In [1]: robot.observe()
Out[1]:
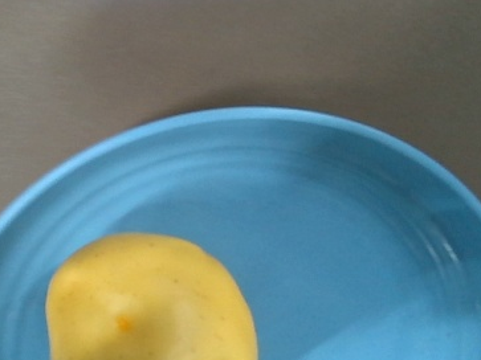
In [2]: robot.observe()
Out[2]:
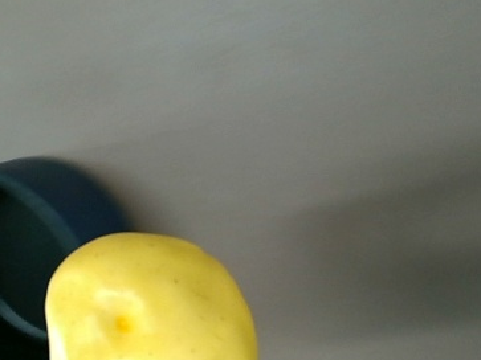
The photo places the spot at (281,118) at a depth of 33.9 cm.
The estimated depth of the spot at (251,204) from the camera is 35.4 cm.
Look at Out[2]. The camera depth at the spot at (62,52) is 36.6 cm.
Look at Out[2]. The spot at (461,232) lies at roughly 32.7 cm from the camera.
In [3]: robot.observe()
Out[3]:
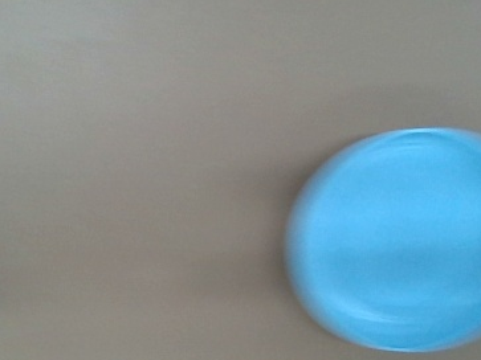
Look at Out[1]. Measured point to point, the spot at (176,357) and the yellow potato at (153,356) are 0.6 cm apart.
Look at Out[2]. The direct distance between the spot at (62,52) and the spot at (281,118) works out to 16.5 cm.
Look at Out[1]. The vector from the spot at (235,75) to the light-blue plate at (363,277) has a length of 8.4 cm.
